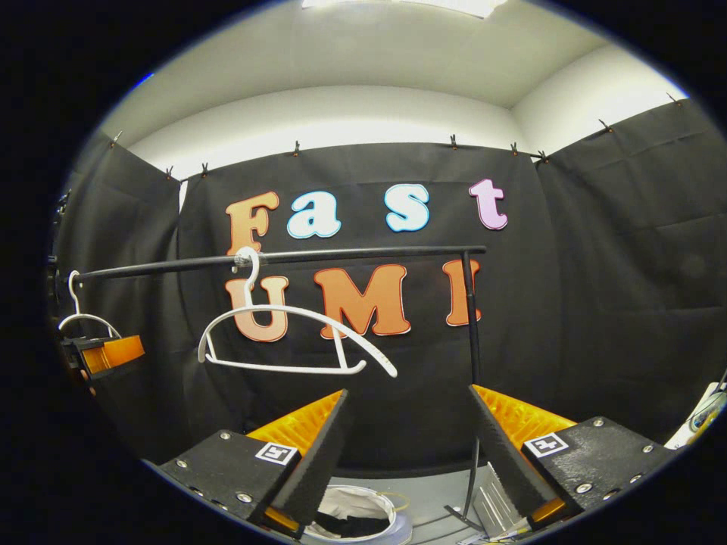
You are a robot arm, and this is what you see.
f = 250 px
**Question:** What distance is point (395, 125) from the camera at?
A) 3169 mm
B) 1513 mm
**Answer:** B

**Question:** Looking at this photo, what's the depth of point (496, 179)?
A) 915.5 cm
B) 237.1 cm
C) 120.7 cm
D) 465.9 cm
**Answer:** C

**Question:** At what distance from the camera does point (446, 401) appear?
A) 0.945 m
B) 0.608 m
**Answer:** A

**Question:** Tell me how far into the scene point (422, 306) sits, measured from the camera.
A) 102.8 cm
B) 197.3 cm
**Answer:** A

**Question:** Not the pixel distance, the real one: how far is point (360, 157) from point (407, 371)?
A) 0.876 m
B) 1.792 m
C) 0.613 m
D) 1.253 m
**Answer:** D

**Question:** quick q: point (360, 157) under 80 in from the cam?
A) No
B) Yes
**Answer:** B

